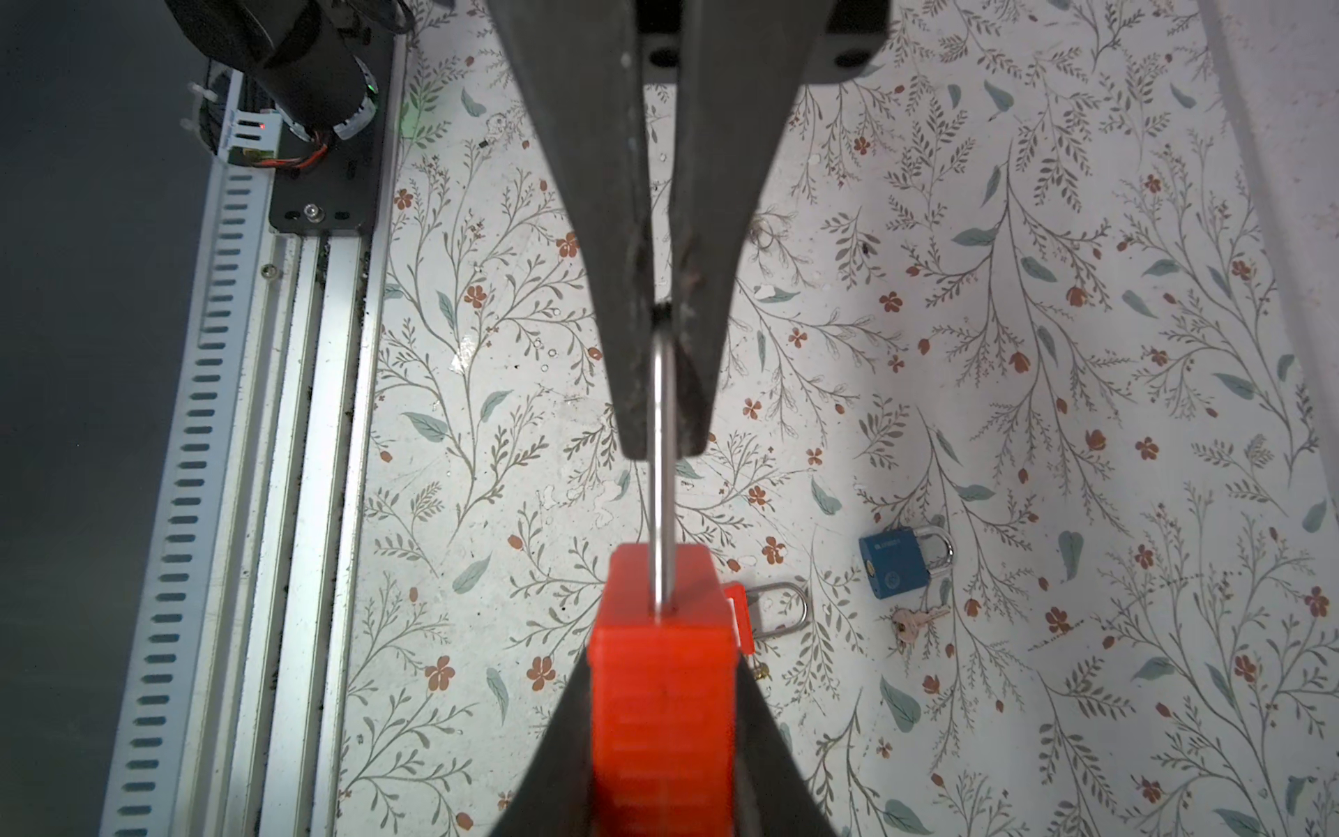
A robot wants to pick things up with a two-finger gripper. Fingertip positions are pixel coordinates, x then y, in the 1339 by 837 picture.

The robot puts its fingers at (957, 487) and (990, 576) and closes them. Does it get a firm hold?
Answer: No

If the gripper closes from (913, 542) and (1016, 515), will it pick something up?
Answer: No

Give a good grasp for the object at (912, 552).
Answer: [[891, 510], [923, 602]]

